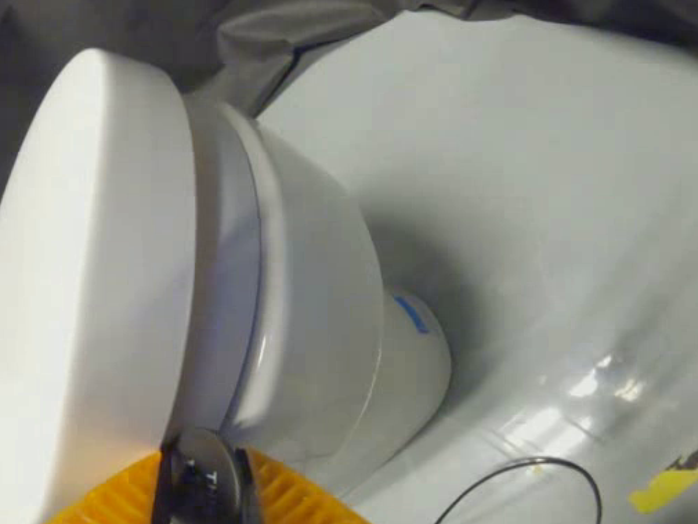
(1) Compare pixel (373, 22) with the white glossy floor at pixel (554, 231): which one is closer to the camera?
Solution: the white glossy floor at pixel (554, 231)
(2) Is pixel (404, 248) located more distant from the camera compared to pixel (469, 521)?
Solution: yes
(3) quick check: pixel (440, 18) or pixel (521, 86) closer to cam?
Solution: pixel (521, 86)
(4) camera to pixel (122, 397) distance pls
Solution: 118 mm
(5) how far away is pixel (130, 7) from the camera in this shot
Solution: 667 mm
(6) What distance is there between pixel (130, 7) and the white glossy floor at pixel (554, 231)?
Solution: 853 mm
